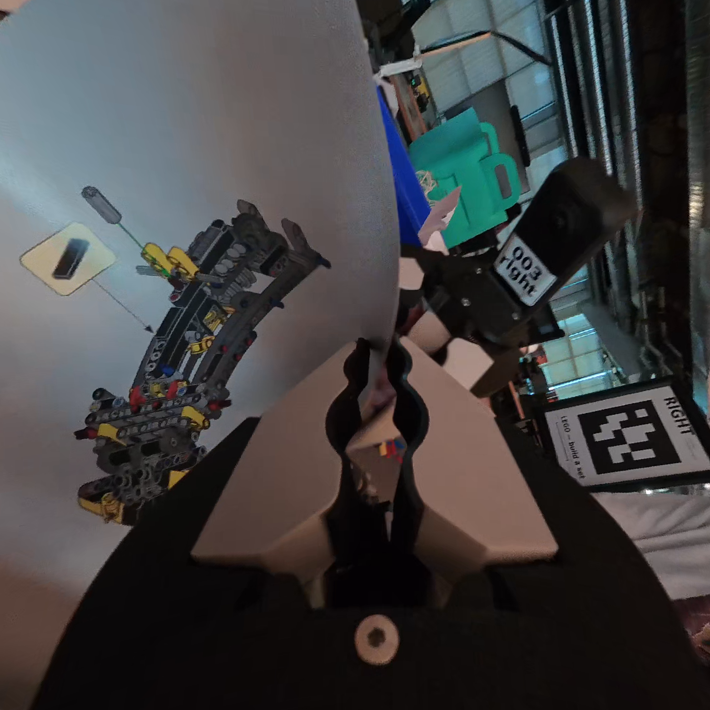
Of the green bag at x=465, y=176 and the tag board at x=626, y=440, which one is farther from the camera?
the green bag

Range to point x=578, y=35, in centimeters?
492.9 centimeters

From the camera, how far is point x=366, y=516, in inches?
9.9 inches

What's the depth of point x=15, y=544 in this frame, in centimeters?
11.6 centimeters

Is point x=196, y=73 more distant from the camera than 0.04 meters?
yep

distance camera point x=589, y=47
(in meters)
4.772 meters

